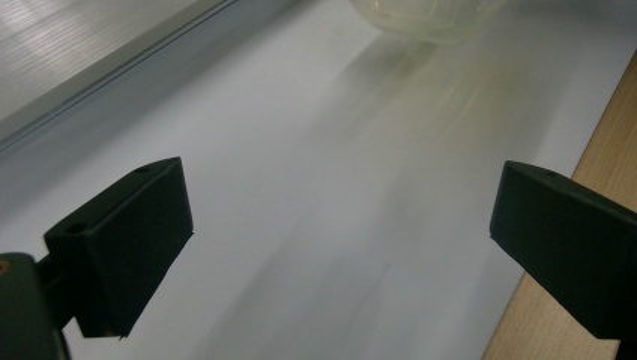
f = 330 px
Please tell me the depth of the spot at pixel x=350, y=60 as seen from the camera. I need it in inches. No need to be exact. 8 inches
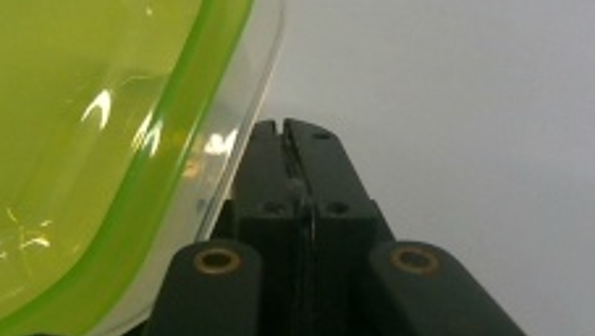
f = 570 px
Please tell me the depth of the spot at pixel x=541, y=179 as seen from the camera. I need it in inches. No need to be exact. 5 inches
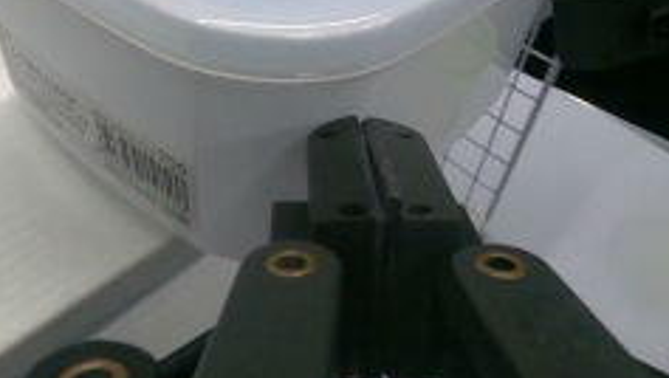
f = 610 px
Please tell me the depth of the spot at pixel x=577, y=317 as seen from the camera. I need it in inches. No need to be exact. 3 inches
